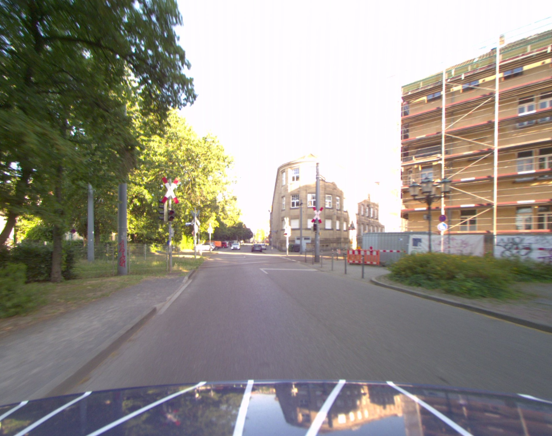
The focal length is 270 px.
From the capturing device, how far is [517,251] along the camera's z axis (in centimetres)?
1344

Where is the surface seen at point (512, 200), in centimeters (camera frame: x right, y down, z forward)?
(1723, -111, 2201)

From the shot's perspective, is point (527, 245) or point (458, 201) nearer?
point (527, 245)

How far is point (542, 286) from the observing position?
32.5ft

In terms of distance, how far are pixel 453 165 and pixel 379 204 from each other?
159 feet

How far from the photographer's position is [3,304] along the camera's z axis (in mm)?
4363

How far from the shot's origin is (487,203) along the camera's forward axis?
2279 centimetres

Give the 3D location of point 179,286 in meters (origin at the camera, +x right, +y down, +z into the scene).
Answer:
(-3.62, 2.57, 9.53)

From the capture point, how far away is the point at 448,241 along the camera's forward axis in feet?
49.9

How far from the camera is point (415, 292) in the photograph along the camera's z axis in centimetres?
875

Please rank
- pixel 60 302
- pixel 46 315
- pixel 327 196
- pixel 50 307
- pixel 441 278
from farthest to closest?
pixel 327 196
pixel 441 278
pixel 60 302
pixel 50 307
pixel 46 315

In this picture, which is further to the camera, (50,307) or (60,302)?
(60,302)

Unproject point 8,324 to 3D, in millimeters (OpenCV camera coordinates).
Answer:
(-4555, 1796, 4015)

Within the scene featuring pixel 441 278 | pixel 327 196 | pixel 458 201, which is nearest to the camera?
pixel 441 278

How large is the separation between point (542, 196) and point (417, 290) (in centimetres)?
1899

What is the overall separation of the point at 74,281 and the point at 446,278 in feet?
41.5

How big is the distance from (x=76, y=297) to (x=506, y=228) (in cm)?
2717

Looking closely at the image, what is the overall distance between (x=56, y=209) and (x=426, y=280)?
35.4 ft

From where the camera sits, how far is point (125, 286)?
8.29 m

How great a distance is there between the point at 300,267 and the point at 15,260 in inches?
563

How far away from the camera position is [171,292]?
8.55 metres

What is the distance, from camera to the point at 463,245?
48.4 feet

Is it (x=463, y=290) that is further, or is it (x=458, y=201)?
(x=458, y=201)
